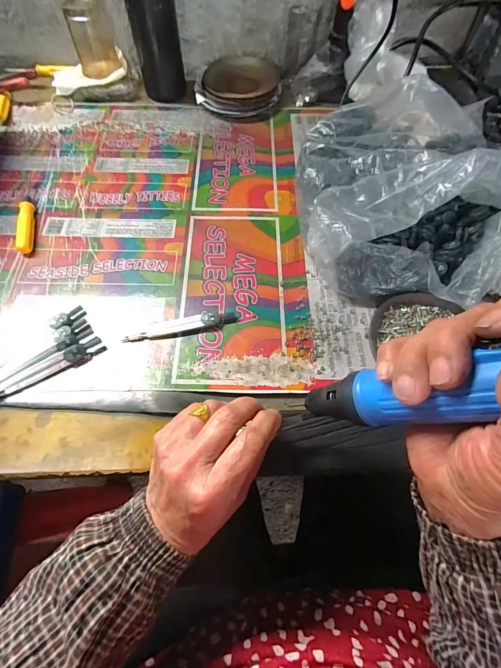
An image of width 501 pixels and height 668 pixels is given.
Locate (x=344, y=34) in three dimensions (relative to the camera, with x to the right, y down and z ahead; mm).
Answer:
(136, -433, 469)

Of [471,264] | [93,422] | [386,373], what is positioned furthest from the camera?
[471,264]

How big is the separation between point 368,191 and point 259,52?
35.4 centimetres

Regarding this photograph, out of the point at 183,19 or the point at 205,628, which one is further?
the point at 183,19

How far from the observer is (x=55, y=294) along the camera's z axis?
1.127 feet

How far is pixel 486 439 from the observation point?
14.1cm

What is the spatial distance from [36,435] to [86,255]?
0.198 meters

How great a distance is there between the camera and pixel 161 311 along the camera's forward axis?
33.4cm

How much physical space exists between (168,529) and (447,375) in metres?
0.194

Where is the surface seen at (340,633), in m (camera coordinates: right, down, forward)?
(0.073, 0.243, 0.263)

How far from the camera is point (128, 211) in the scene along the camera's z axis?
1.319ft

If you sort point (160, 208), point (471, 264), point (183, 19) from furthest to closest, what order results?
point (183, 19), point (160, 208), point (471, 264)

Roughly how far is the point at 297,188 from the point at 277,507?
759 mm

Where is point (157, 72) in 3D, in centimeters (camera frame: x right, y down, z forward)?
(-13.8, -39.0, 48.4)

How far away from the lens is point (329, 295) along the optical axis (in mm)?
352

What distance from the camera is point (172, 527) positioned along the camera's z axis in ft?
0.697

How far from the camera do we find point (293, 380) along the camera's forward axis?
30.2cm

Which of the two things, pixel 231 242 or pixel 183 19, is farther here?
pixel 183 19

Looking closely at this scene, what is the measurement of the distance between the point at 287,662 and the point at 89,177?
21.14 inches

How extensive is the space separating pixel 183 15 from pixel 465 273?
1.805 ft

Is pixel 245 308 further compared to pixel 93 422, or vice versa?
pixel 245 308

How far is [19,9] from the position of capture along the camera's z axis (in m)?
0.473

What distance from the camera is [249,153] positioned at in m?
0.461
